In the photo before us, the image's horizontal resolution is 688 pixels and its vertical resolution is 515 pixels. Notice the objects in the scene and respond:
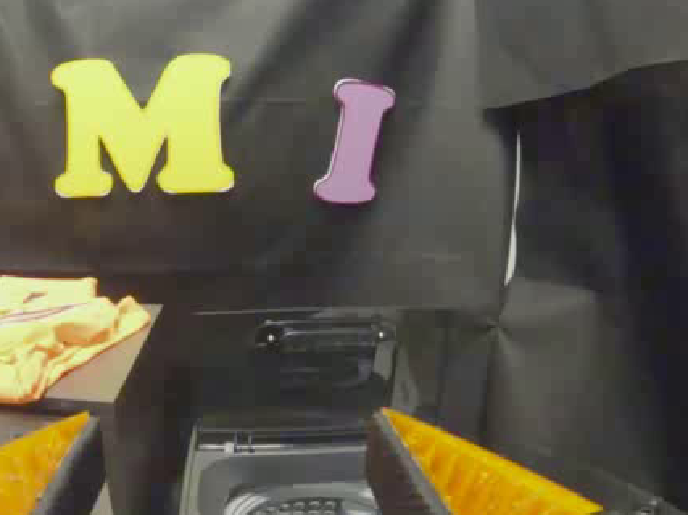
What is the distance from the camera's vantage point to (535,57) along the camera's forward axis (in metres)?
0.856

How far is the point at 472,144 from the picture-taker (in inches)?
41.40

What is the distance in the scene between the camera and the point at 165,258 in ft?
3.311

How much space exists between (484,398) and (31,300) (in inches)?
36.61

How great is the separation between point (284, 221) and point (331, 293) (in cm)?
21.6

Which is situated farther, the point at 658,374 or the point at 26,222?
the point at 26,222

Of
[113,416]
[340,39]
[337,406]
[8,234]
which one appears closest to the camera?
[113,416]

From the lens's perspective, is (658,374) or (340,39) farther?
(340,39)

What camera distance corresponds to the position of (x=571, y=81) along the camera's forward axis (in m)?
0.786

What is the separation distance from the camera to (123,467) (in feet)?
1.385

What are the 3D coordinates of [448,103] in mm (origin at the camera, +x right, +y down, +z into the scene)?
(236, -370, 1057)

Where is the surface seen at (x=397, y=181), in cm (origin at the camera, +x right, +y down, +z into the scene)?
(11.8, -18.6, 110.9)

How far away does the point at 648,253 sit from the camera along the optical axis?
77.5cm

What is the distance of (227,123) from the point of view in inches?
38.33

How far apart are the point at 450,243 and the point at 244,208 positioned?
443mm

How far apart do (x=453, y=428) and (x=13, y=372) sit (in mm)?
990

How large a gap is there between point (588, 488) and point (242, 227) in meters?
0.948

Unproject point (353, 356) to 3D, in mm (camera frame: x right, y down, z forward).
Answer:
(16, 155, 701)

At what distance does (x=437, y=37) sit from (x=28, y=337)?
3.370 feet

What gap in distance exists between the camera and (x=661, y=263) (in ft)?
2.464

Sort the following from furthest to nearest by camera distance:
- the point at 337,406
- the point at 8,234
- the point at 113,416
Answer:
the point at 8,234 → the point at 337,406 → the point at 113,416

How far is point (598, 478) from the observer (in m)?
0.827

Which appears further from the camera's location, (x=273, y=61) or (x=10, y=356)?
(x=273, y=61)
